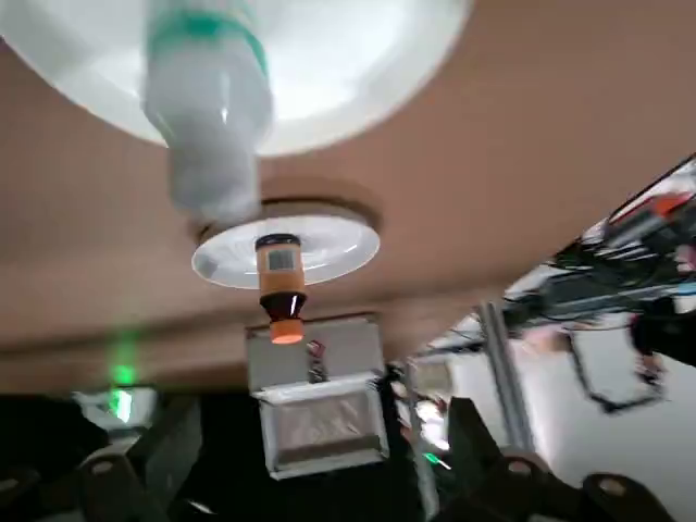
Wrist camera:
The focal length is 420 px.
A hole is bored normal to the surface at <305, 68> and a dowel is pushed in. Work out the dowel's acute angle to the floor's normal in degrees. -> approx. 8 deg
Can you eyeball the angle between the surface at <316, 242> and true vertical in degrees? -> approx. 90 deg
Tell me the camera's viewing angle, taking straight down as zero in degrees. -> approx. 70 deg
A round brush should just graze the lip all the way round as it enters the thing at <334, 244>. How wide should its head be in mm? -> approx. 174 mm
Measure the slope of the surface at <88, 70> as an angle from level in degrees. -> approx. 25 deg
